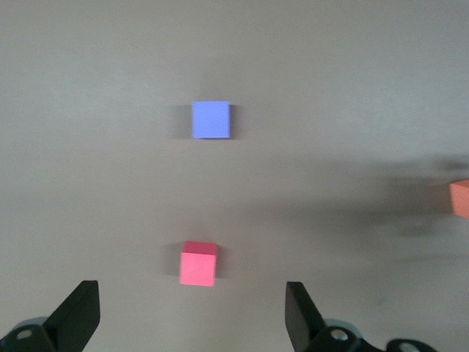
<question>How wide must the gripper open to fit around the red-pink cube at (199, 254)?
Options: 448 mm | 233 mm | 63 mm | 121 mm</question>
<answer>63 mm</answer>
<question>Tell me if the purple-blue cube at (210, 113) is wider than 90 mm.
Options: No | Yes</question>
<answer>No</answer>
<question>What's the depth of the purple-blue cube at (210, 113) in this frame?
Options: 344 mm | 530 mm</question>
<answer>530 mm</answer>
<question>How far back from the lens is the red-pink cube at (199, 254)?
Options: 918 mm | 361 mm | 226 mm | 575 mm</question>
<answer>575 mm</answer>
